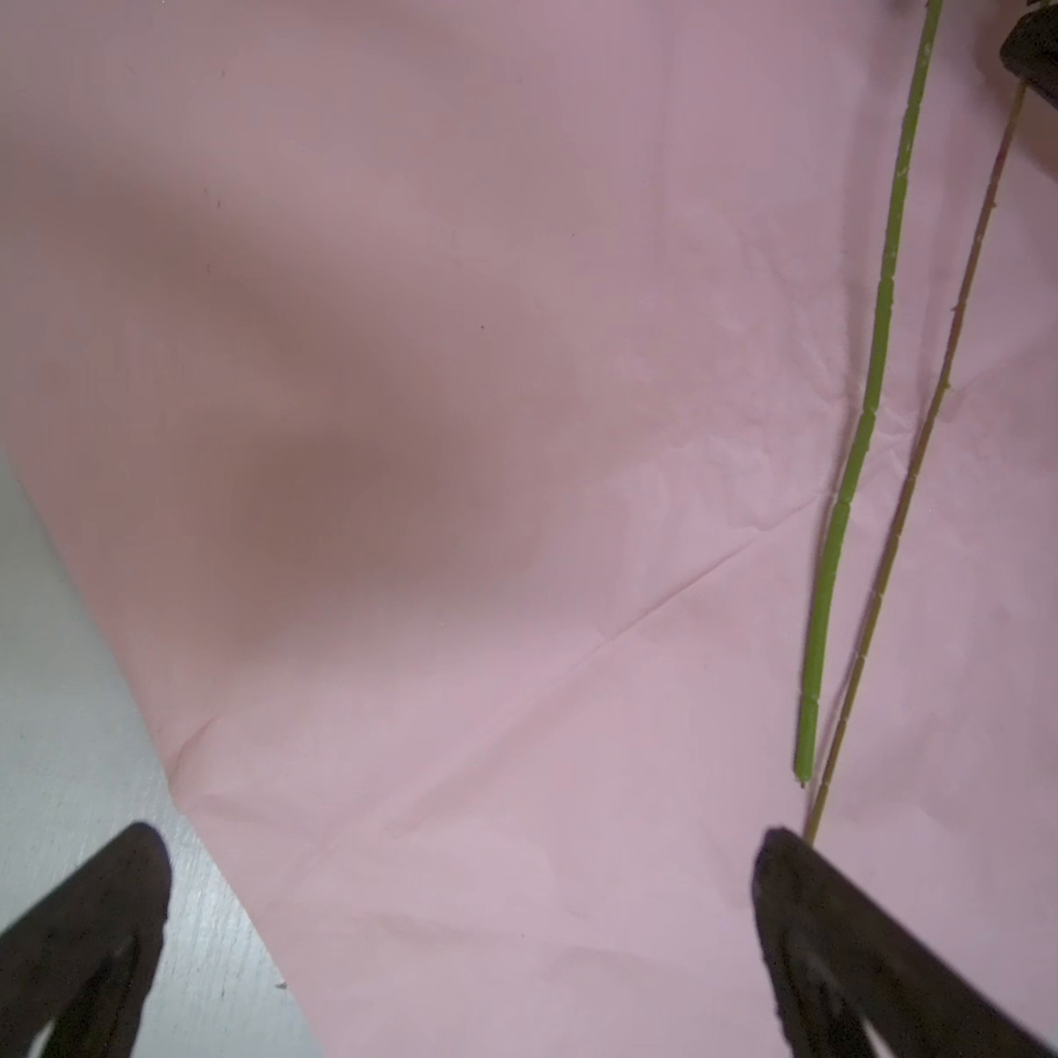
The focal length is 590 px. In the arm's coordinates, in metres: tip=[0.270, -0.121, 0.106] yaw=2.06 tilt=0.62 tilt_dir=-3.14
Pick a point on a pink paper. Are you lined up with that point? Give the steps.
Pink paper: pixel (396, 295)
Spot straight below the gripper: (356, 727)
Gap right in the picture ≈ 0.010 m
Gap up in the picture ≈ 0.130 m
Picture right, in the arm's axes = (cos(yaw), sin(yaw)) = (cos(2.06), sin(2.06)) = (-0.470, 0.883)
Picture up, in the arm's axes = (-sin(yaw), cos(yaw)) = (-0.883, -0.470)
Move = gap right × picture right + gap up × picture up = 0.010 × (-0.470, 0.883) + 0.130 × (-0.883, -0.470) = (-0.119, -0.052) m
Goal = tip + move = (0.270, -0.121) + (-0.119, -0.052) = (0.151, -0.173) m
Distance to move = √((-0.119)² + (-0.052)²) = 0.130 m
Lined up (within 0.02 m)? 0.130 ≥ 0.02, so no
